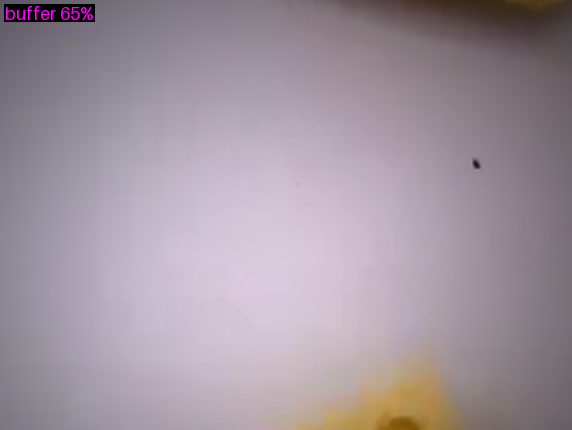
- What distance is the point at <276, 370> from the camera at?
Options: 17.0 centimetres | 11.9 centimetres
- 11.9 centimetres
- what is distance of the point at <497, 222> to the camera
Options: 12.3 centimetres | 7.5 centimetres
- 12.3 centimetres
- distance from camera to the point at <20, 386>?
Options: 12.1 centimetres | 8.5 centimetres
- 12.1 centimetres
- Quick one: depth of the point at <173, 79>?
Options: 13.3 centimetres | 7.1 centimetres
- 13.3 centimetres
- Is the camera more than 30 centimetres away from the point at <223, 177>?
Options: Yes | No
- No
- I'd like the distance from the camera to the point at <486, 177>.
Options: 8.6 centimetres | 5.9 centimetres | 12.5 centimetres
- 12.5 centimetres
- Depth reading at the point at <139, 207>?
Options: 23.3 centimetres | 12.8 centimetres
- 12.8 centimetres
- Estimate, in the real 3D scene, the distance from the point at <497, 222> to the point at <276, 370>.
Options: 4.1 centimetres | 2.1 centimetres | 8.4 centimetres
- 4.1 centimetres
